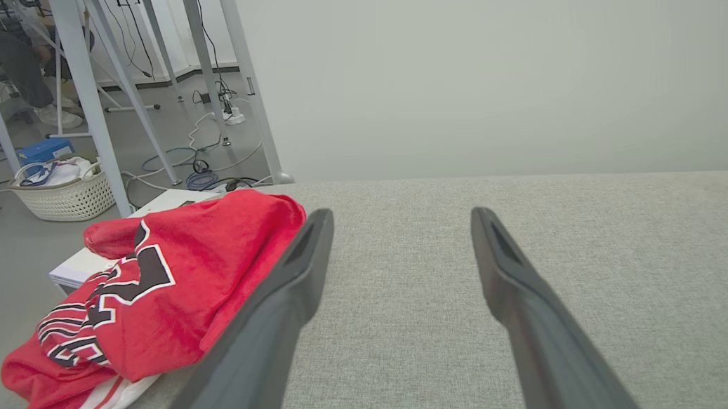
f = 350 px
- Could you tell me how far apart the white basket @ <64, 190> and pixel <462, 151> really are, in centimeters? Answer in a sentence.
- Going straight from the white basket @ <64, 190> to pixel <462, 151> covers 127.0 cm.
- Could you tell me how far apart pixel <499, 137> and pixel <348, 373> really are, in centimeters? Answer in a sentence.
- Going straight from pixel <499, 137> to pixel <348, 373> covers 56.0 cm.
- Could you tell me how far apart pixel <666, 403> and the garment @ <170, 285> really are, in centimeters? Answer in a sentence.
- Going straight from pixel <666, 403> to the garment @ <170, 285> covers 33.2 cm.
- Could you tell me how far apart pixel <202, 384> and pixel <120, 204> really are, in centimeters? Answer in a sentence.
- Going straight from pixel <202, 384> to pixel <120, 204> covers 122.7 cm.
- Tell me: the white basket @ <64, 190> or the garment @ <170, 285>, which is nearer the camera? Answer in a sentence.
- Looking at the white basket @ <64, 190> and the garment @ <170, 285>, what sits nearer the lens is the garment.
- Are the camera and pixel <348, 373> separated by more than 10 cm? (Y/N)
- Y
